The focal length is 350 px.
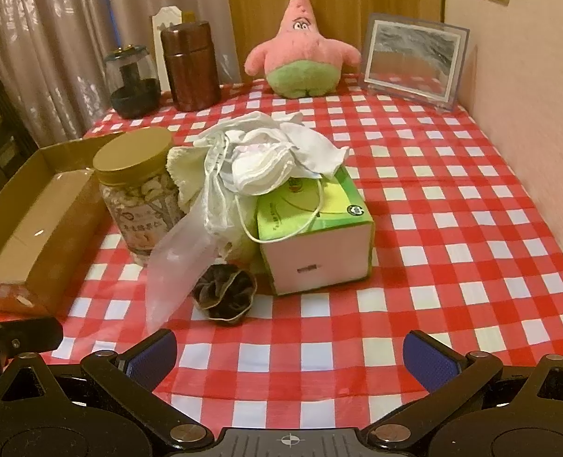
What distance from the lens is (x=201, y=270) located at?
0.29m

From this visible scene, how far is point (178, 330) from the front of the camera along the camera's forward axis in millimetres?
328

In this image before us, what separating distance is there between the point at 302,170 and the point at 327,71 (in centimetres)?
44.8

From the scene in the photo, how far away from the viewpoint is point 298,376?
0.28 meters

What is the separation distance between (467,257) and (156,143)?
36.2 cm

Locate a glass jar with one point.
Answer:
[131, 83]

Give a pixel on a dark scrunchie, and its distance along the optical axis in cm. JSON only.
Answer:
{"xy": [224, 293], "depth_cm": 31.2}

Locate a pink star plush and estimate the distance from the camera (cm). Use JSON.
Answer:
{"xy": [302, 51], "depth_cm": 64.0}

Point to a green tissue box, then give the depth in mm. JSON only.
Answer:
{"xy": [314, 235], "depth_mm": 293}

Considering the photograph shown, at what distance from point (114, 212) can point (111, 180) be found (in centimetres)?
4.5

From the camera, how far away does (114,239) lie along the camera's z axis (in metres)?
0.45

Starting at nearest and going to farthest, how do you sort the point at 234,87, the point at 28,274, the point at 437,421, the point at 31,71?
the point at 437,421
the point at 28,274
the point at 234,87
the point at 31,71

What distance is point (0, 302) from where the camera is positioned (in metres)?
0.34

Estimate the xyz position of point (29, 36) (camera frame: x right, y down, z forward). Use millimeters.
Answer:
(-1500, -1173, 1430)

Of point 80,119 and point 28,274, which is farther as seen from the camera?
point 80,119

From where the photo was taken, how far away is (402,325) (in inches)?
11.93

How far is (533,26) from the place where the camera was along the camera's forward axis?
339mm

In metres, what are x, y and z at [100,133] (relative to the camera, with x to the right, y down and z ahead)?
(-0.424, -0.228, 0.722)

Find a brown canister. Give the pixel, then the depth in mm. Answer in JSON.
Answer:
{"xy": [190, 67], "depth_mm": 680}

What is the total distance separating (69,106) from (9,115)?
573mm

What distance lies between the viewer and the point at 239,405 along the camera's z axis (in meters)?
0.26

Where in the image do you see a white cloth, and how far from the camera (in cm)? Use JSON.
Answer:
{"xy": [314, 146], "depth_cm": 36.1}

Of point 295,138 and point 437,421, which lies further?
point 295,138
